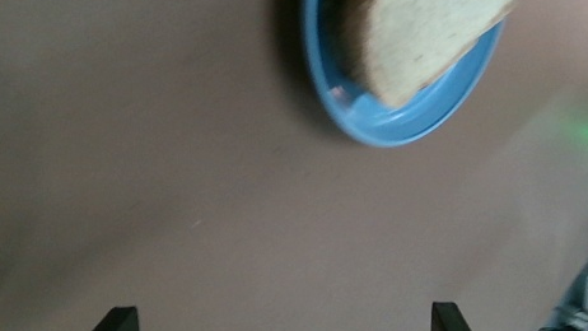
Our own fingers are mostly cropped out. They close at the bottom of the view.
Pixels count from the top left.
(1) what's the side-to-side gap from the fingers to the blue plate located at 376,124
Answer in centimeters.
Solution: right: 5.0 centimeters
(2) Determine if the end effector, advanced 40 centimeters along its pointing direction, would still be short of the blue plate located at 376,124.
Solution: nope
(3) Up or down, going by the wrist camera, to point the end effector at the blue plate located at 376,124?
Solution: up
